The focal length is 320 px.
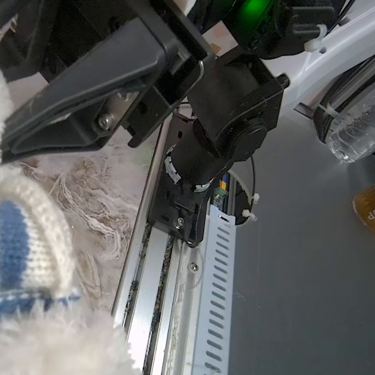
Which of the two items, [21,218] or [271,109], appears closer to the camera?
[21,218]

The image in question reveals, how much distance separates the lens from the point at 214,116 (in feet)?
1.145

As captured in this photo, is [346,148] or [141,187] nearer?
[141,187]

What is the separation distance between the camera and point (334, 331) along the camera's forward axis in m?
0.453

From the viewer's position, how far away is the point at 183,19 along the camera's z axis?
0.509ft

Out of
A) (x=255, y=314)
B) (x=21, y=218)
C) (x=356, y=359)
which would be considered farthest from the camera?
(x=356, y=359)

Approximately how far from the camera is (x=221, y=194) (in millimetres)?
484

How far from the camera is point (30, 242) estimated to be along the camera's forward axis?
7.2 cm

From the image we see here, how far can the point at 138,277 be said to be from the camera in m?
0.338

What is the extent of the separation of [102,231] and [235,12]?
21.4 cm

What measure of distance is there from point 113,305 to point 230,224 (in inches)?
8.05

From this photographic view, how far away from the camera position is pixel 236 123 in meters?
0.348

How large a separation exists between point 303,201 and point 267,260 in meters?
0.153

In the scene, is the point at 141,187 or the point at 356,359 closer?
the point at 141,187

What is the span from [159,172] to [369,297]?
336mm

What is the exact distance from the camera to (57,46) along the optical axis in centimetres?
16.5

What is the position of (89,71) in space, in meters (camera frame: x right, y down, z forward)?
(-0.038, -0.041, 0.124)

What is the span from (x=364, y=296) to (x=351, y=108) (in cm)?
32.9

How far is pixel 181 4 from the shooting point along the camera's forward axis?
0.154m

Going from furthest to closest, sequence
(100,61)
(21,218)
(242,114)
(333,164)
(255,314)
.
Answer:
(333,164) > (255,314) > (242,114) > (100,61) > (21,218)

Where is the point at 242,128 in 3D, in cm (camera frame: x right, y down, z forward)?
(4.7, -5.1, 35.0)

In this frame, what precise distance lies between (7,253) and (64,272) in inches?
0.62

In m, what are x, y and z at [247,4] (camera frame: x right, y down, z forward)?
(0.033, -0.110, 0.247)
